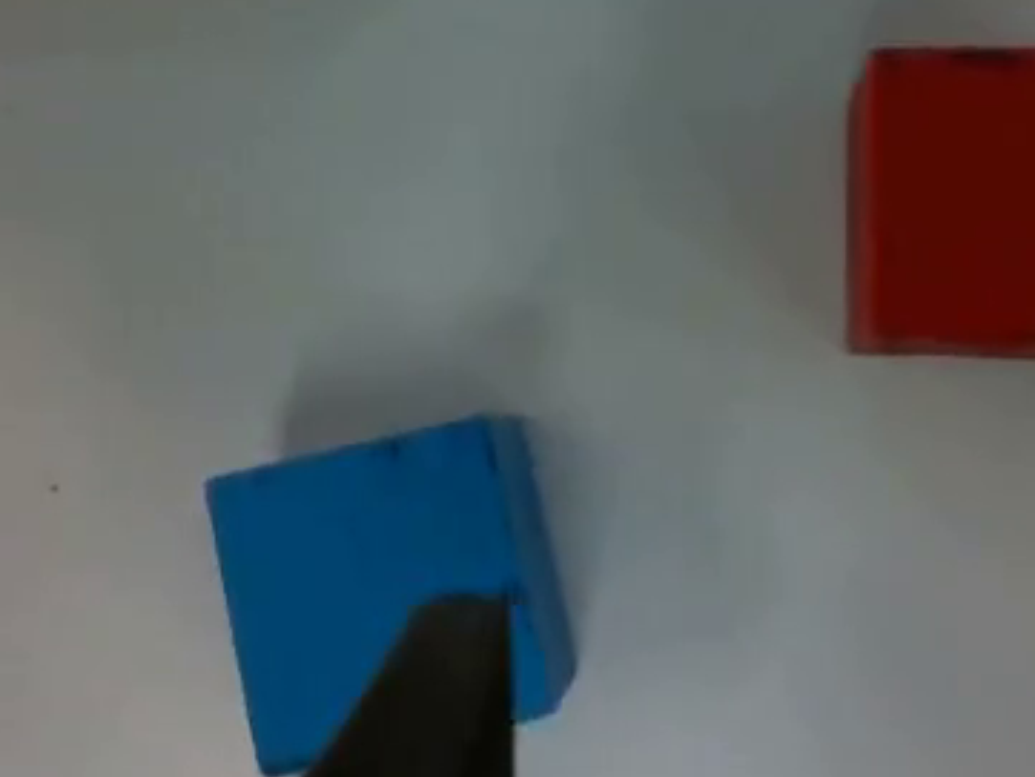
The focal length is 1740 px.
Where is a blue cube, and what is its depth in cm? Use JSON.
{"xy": [377, 589], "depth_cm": 28.5}
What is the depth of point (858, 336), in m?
0.307
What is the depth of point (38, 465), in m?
0.341
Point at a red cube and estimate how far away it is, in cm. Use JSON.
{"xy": [1013, 202], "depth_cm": 28.5}
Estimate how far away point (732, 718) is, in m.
0.326
